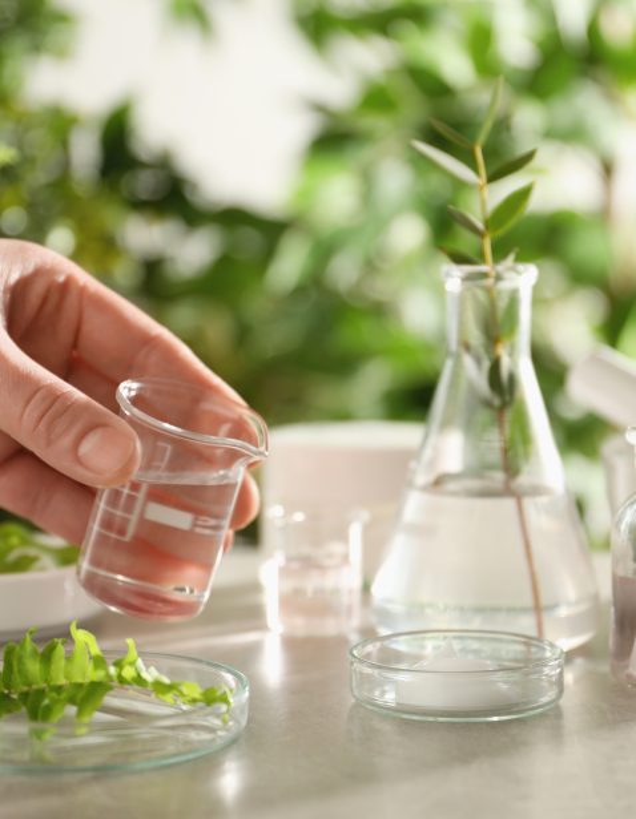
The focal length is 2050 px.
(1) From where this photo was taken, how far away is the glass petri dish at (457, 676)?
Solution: It's 0.533 meters away.
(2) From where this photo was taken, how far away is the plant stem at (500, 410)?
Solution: It's 0.603 meters away.
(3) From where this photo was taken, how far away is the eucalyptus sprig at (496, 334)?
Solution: It's 0.604 meters away.
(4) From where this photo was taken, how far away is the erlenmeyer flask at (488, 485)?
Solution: It's 0.600 meters away.
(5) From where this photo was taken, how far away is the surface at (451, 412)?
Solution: It's 0.608 meters away.
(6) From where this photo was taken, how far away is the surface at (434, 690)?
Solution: It's 0.536 meters away.
